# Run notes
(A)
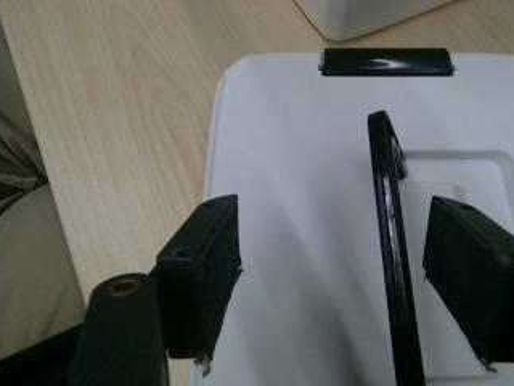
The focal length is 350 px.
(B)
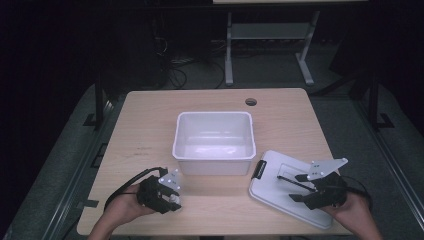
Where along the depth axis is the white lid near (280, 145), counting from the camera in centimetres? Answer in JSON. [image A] {"result_cm": 16.8}
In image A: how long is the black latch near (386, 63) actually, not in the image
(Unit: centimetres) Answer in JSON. {"result_cm": 6.9}
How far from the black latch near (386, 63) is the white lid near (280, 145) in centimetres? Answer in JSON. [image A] {"result_cm": 7.3}
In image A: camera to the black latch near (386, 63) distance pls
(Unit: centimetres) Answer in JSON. {"result_cm": 18.4}
